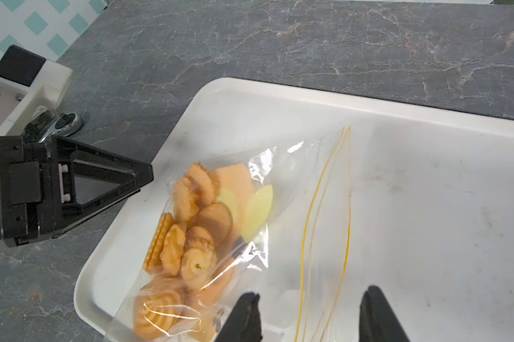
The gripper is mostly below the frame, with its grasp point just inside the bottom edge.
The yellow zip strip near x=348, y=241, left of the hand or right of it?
Right.
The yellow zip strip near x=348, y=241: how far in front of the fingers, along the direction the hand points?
15.0 cm.
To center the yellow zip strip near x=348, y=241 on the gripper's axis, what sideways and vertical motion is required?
3.5 cm to the right, 11.6 cm down.
